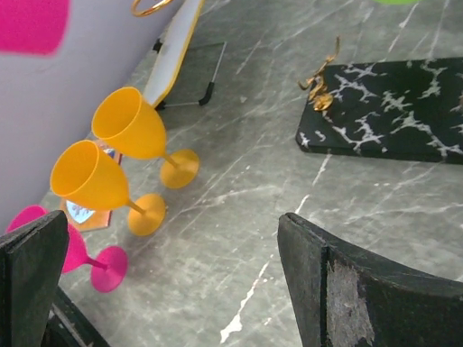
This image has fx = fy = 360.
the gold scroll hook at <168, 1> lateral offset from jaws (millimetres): 12 left
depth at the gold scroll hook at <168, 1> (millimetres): 288
